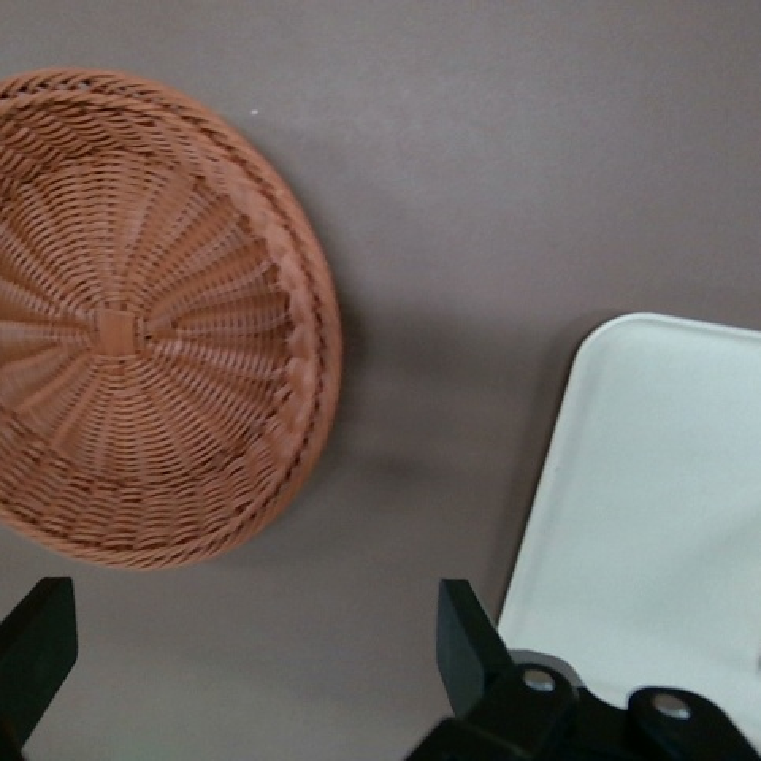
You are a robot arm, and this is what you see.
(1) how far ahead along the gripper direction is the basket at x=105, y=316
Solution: 9.7 in
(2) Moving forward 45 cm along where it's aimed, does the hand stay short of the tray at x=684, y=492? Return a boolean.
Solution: false
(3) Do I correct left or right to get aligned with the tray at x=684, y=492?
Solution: right
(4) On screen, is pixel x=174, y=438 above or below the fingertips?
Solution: above
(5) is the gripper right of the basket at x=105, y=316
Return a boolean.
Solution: true
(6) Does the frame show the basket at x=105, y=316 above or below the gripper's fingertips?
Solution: above
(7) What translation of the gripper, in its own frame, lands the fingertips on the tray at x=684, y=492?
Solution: right: 9.4 in, down: 1.7 in and forward: 7.7 in
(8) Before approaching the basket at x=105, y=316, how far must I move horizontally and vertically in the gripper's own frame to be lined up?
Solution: left: 4.6 in and up: 2.3 in
